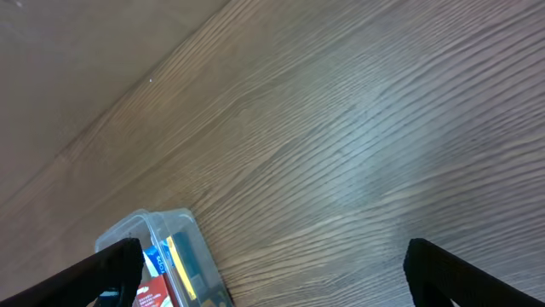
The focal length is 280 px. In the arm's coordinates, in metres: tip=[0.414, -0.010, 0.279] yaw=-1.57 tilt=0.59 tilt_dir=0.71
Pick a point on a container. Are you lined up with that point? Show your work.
Container: pixel (163, 229)
Where the gripper would land: (360, 181)
Gap right in the picture ~ -0.276 m
Gap up in the picture ~ -0.079 m
Picture right, in the arm's axes = (cos(yaw), sin(yaw)) = (cos(-1.57), sin(-1.57)) = (0.001, -1.000)
Picture up, in the arm's axes = (-sin(yaw), cos(yaw)) = (1.000, 0.001)
Move = gap right * picture right + gap up * picture up = -0.276 * (0.001, -1.000) + (-0.079) * (1.000, 0.001) = (-0.079, 0.276) m
New position = tip + move = (0.414, -0.010) + (-0.079, 0.276) = (0.335, 0.266) m
Length of the move = sqrt((-0.079)**2 + 0.276**2) = 0.287 m
Lined up (within 0.02 m)? 0.287 >= 0.02, so no
